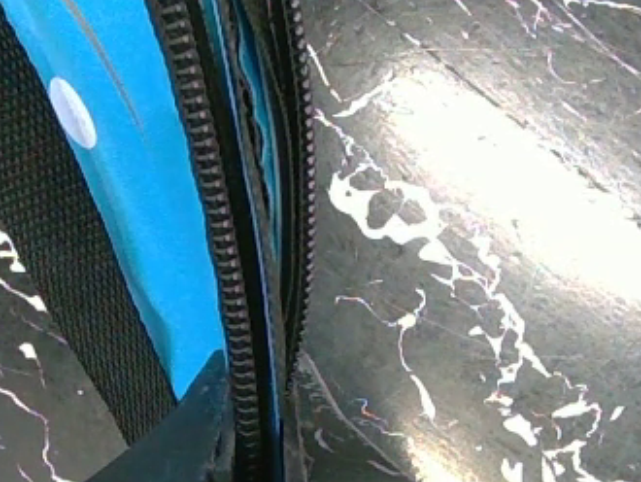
- Between point x=381, y=481 and point x=472, y=175, which is nearer the lens?
Options: point x=472, y=175 | point x=381, y=481
- point x=381, y=481
- camera distance: point x=216, y=68 less than point x=348, y=218?
Options: No | Yes
- Yes
- Camera distance of point x=558, y=356?
Options: 287 mm | 533 mm
- 287 mm
